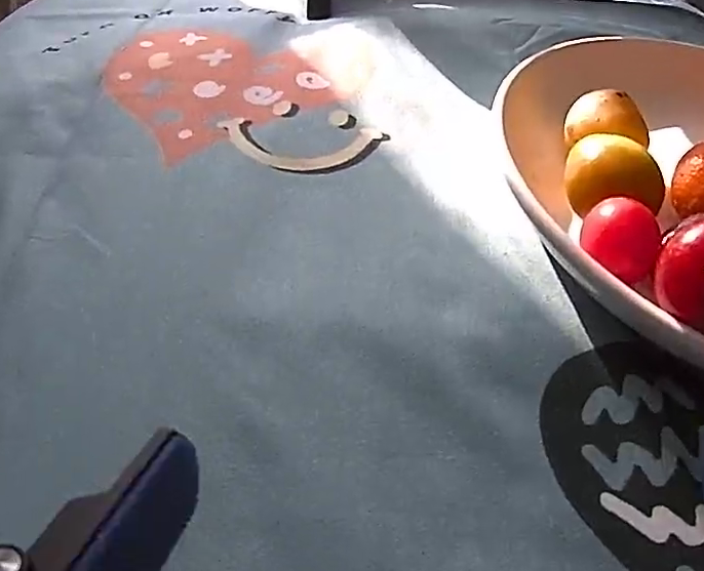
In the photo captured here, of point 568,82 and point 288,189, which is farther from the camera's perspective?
point 568,82

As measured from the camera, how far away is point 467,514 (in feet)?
0.550

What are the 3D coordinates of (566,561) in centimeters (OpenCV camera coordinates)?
(5.7, 7.7, 15.5)

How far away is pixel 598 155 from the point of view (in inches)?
8.76

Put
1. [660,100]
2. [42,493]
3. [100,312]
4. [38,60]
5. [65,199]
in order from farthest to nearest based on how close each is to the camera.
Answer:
[38,60] > [660,100] > [65,199] > [100,312] > [42,493]

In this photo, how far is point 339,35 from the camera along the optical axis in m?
0.376

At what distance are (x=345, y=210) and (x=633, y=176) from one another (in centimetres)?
11.6

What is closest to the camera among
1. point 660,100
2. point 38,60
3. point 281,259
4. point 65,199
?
point 281,259

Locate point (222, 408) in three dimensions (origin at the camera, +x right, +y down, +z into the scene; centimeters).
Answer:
(-4.1, 3.8, 19.2)

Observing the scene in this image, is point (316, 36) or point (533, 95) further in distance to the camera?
point (316, 36)

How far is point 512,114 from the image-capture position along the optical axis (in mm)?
261

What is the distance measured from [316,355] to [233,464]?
47 millimetres

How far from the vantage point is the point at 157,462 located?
104 mm

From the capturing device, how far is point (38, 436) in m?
0.183

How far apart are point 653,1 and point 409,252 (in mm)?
419

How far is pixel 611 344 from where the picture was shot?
204 mm

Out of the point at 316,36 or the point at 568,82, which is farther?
the point at 316,36

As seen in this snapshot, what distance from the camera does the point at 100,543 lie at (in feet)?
0.268

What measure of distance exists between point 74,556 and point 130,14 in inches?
16.40

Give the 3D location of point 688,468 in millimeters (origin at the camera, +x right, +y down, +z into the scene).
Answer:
(103, 60, 172)

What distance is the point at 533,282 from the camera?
9.04 inches

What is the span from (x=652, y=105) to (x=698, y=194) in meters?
0.117

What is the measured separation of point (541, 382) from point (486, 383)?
0.018 m
